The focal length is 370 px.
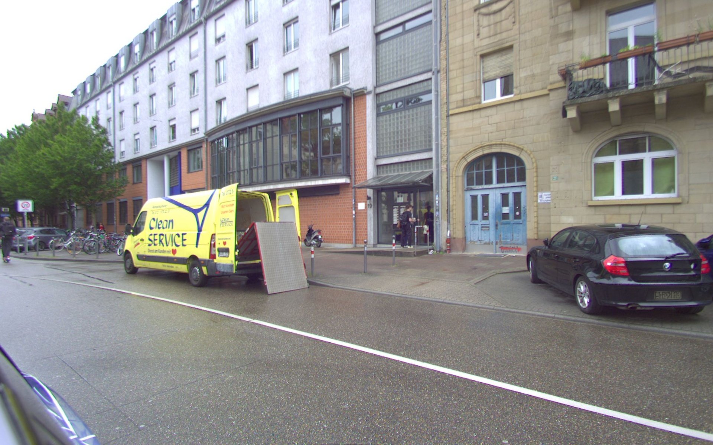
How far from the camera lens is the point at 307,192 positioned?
1988 centimetres

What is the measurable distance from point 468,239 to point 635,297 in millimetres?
8863

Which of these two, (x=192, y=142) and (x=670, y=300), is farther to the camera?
(x=192, y=142)

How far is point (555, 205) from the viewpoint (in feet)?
38.9

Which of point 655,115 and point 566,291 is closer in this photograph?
point 566,291

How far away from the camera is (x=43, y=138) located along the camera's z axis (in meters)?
34.1

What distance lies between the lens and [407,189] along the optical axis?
16296 mm

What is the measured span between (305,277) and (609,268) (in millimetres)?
6216

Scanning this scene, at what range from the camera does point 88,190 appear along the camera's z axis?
3090cm

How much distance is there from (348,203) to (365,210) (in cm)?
111

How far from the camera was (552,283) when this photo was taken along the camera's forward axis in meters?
8.60

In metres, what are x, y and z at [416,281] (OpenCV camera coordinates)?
(1.64, 1.47, 9.24)

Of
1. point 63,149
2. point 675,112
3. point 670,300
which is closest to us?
point 670,300

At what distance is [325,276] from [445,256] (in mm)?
5417

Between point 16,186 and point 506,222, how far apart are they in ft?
156

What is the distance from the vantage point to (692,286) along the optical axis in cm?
523

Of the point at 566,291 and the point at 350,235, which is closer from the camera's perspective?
the point at 566,291

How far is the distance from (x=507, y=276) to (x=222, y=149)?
64.2ft

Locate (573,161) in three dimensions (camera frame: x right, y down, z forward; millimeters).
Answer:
(6898, -1797, 11491)

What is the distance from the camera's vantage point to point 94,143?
3287 cm

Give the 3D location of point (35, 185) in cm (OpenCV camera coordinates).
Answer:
(-2892, -317, 3396)

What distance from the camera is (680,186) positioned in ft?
33.0

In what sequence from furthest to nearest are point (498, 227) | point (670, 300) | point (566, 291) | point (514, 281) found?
point (498, 227)
point (514, 281)
point (566, 291)
point (670, 300)
